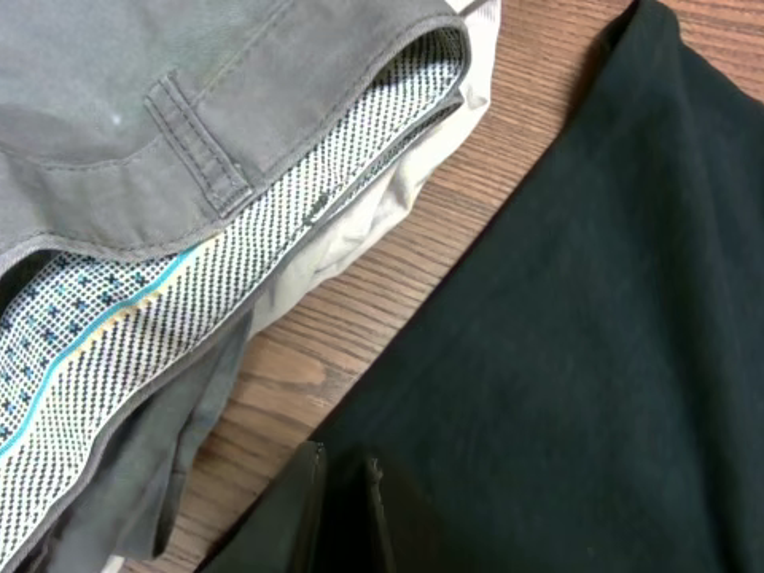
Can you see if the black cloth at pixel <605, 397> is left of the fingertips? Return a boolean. false
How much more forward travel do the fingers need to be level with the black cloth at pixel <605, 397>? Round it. approx. 9 centimeters
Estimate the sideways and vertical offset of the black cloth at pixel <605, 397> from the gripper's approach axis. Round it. right by 10 centimeters, down by 6 centimeters
